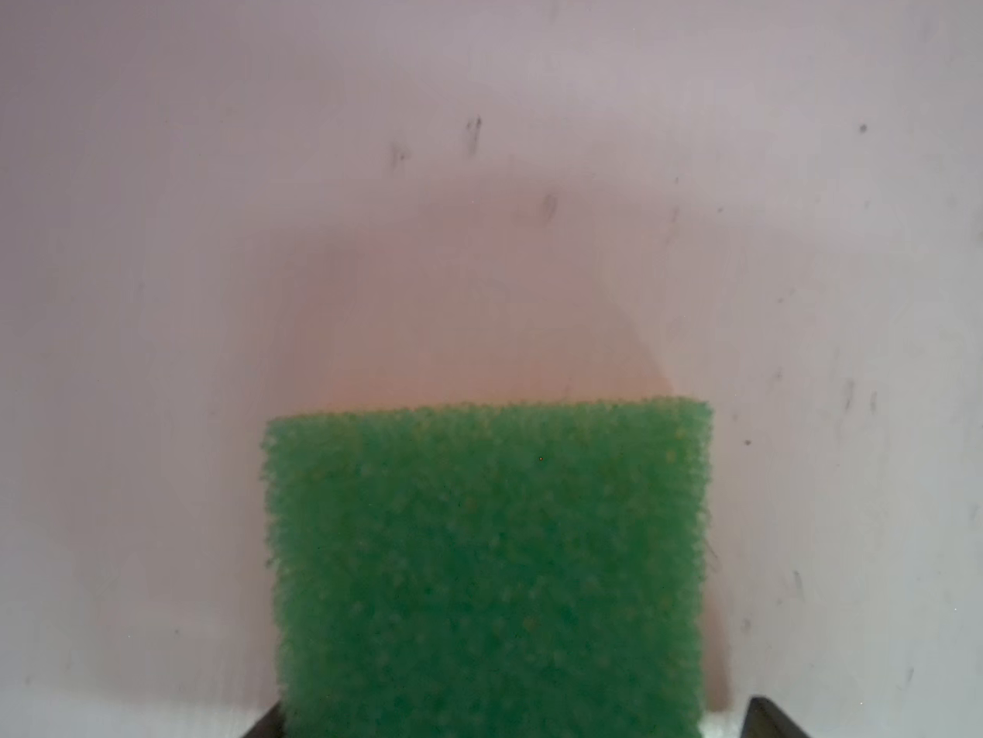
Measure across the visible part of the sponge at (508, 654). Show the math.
Actual size ≈ 6.7 cm
Edges: (280, 654), (700, 654)
Size in pixels = 700 - 280 = 420 px
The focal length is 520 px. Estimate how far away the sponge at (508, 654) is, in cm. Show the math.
Distance = focal length * actual size / size in pixels = 520 * 6.7 / 420 = 8.3 cm
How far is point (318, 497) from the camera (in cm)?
7.8
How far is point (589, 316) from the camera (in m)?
0.094
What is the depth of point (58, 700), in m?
0.102
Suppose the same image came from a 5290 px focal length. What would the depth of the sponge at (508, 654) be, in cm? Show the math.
Distance = focal length * actual size / size in pixels = 5290 * 6.7 / 420 = 84.4 cm
